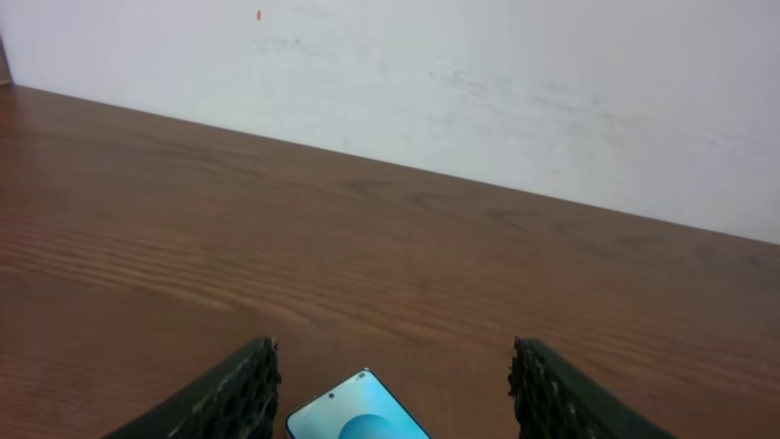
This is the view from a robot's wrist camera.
**Question:** left or right of the gripper, the phone?
**Answer:** Left.

**Question:** Measured only along the gripper's pointing direction, how far away from the fingertips is the phone, in centimetres?
**Answer:** Approximately 9.9 cm.

